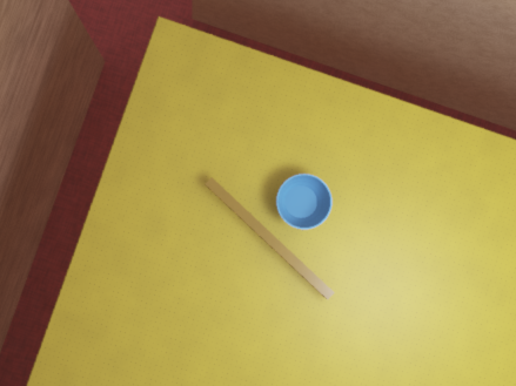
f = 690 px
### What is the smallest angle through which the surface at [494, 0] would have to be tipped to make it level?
About 90°.

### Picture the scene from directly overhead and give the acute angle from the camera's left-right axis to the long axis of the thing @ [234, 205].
About 43°.

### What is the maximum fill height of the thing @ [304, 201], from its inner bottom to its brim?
About 3.7 cm.

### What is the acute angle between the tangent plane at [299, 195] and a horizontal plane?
About 0°.

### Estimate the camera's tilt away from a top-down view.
About 5°.

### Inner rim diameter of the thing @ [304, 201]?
About 8.8 cm.

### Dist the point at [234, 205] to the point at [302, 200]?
About 12.1 cm.

